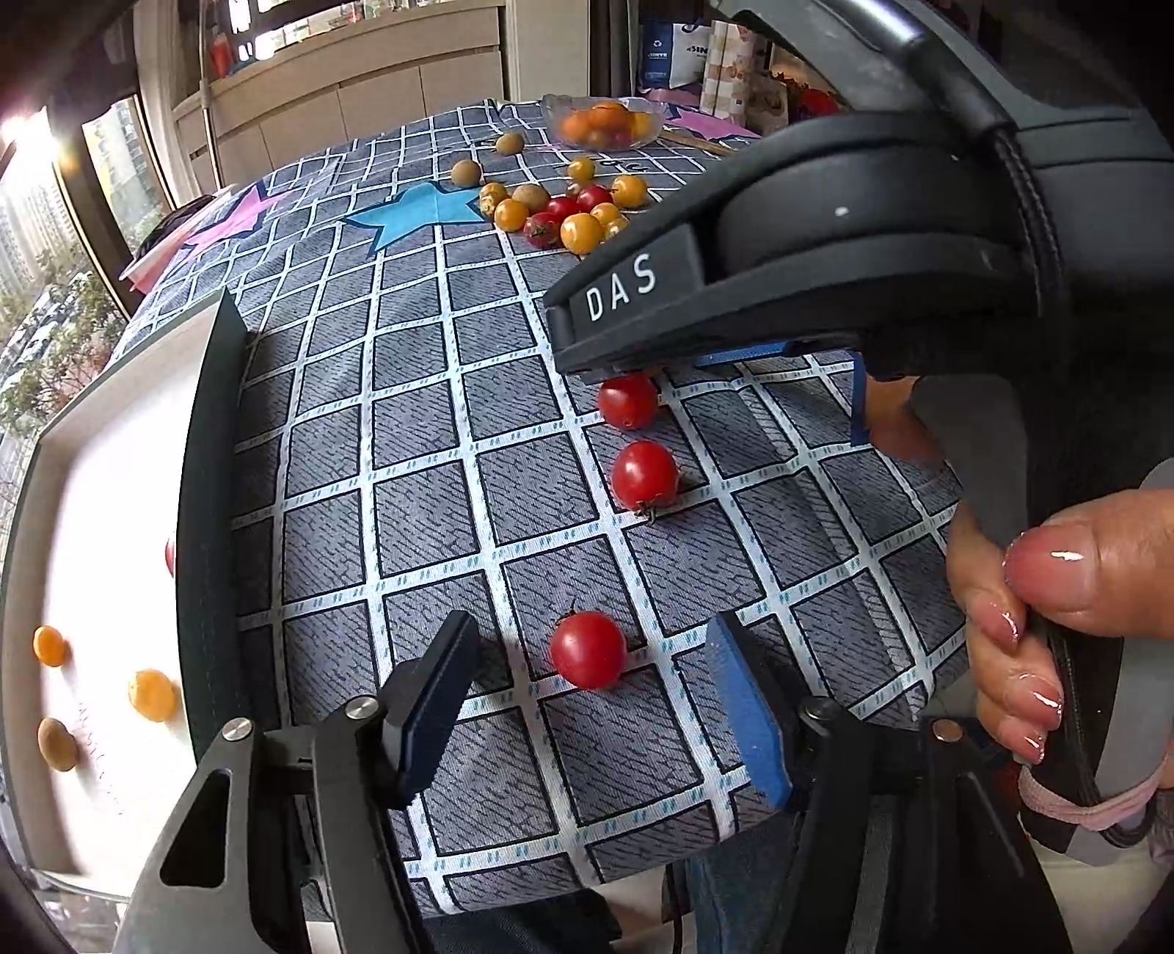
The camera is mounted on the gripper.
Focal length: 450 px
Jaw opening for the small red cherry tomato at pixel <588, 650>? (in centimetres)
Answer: 2.0
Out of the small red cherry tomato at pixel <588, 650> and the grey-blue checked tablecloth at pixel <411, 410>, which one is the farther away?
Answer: grey-blue checked tablecloth
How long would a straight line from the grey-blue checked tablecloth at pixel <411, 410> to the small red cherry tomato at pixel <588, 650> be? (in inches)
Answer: 4.6
